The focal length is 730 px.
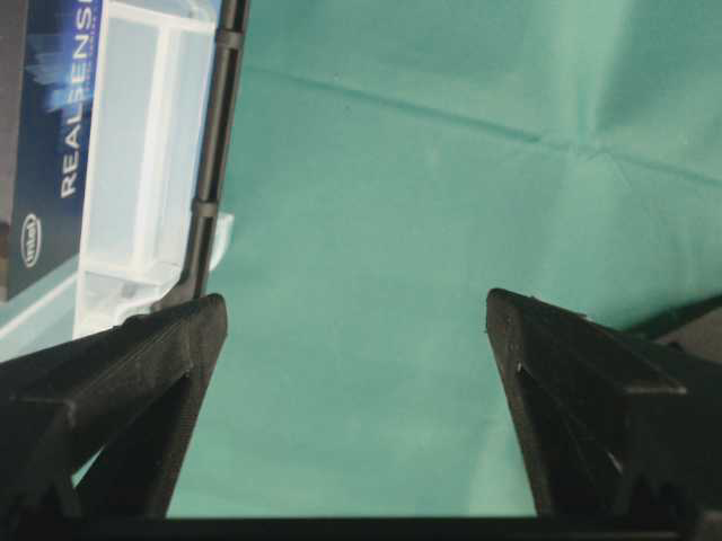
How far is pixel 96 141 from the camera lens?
7.56 inches

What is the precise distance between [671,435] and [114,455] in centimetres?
8.7

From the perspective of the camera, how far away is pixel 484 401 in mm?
396

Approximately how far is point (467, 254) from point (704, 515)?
0.971 feet

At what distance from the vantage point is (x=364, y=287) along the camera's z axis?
1.249 feet

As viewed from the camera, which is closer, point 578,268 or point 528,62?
point 528,62

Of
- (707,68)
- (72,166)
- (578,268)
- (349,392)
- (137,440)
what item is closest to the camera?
(137,440)

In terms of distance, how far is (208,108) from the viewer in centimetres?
25.3

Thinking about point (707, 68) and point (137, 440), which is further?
point (707, 68)

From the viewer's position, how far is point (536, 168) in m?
0.354

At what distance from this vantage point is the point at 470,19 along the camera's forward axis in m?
0.334

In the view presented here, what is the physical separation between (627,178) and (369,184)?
4.88 inches

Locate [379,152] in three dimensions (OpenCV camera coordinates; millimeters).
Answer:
(11, -62, 358)

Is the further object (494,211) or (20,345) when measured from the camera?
(494,211)

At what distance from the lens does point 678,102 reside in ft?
1.107

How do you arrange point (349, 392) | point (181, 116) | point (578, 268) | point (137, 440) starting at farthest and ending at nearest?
point (349, 392), point (578, 268), point (181, 116), point (137, 440)

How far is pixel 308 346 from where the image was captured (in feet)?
1.293

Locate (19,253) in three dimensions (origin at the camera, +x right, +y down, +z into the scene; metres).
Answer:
(-0.120, -0.010, 0.261)

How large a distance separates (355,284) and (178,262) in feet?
0.565

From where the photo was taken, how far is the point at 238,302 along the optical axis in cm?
38.9

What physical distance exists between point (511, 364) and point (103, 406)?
78mm

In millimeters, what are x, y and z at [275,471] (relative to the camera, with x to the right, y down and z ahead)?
(-46, 110, 421)

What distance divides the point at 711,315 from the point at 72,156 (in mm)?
293
